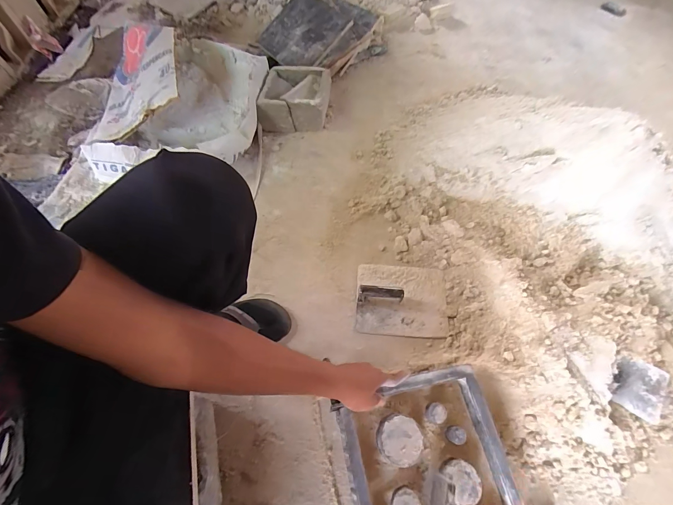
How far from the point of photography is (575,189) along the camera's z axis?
722mm

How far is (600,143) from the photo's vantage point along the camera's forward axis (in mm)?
659

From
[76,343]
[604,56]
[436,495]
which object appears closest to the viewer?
[76,343]

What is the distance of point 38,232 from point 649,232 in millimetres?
1017

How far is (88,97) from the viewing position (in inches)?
39.56

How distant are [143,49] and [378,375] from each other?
104.0cm

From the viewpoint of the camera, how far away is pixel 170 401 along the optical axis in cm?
45.9

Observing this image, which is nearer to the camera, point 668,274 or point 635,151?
point 635,151

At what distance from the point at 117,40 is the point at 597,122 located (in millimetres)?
1511

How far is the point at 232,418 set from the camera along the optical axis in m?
0.628

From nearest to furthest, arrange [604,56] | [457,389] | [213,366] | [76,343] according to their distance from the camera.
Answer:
[76,343] < [213,366] < [457,389] < [604,56]

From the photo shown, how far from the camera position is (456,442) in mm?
516

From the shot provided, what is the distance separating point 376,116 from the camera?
1.027 m

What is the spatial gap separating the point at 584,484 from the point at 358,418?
0.426 m

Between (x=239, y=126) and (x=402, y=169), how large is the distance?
0.471 meters

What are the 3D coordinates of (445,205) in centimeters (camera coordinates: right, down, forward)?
(28.7, -12.4, 84.3)

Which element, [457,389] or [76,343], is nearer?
[76,343]

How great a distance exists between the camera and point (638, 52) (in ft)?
3.957

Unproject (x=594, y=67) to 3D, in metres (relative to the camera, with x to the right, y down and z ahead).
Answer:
(0.936, -0.672, 1.167)

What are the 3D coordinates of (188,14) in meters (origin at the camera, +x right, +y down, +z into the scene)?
(-0.576, -0.925, 1.224)

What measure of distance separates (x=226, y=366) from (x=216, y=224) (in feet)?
0.495

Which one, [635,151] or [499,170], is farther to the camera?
[499,170]

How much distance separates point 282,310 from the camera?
2.384 feet
